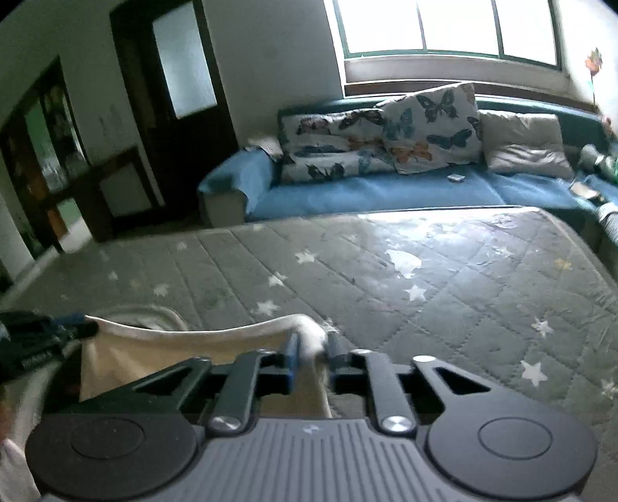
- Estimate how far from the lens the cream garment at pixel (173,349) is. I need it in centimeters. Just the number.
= 19.3
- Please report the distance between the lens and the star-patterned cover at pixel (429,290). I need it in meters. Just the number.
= 0.281
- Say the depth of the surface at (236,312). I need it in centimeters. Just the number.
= 31.1
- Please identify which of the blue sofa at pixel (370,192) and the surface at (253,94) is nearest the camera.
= blue sofa at pixel (370,192)
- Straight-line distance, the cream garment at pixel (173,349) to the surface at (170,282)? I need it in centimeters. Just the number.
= 21.9
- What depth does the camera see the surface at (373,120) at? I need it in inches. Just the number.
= 57.1
